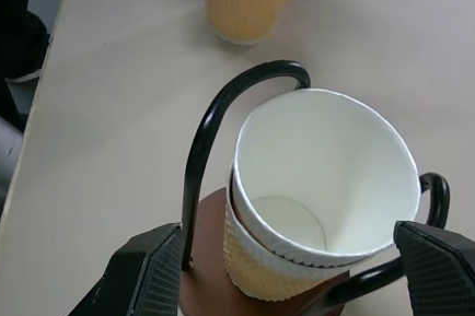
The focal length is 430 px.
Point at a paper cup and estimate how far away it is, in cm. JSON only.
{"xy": [326, 180], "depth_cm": 21.7}
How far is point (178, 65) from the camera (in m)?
0.32
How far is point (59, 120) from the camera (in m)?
0.28
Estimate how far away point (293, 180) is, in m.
0.23
